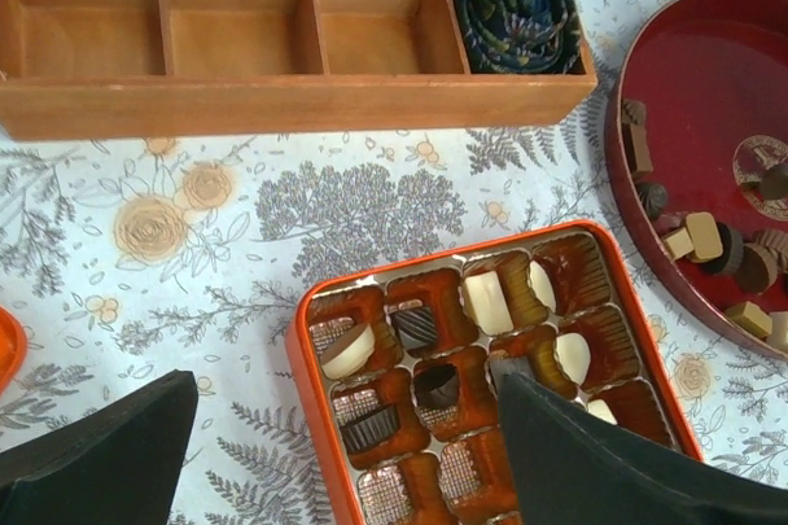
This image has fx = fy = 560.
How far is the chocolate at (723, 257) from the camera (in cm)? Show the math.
Physical size ≈ 3.0 cm
Edge pixels: (717, 274), (734, 230)
Size in the image = √((734 - 717)² + (274 - 230)²) = 47 px
Distance = focal length × physical size / size in the image = 560 × 3.0 / 47 = 35.7 cm
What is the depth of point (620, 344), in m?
0.31
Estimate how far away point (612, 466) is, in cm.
8.4
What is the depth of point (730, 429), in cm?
36.1
